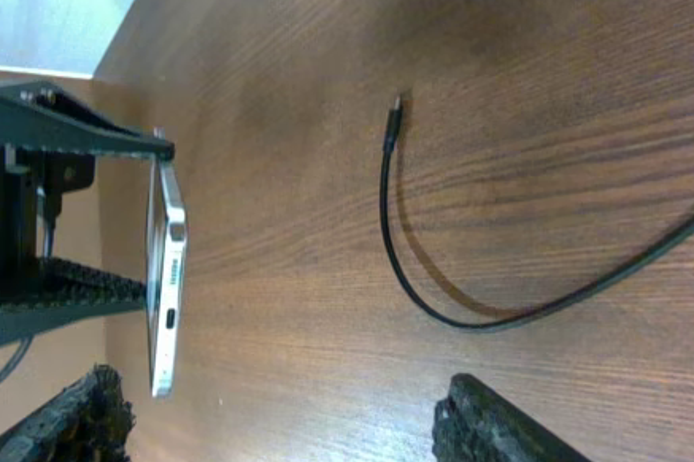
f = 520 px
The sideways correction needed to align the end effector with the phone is 4.0 centimeters left.
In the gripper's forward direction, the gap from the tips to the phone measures 8.1 centimeters.
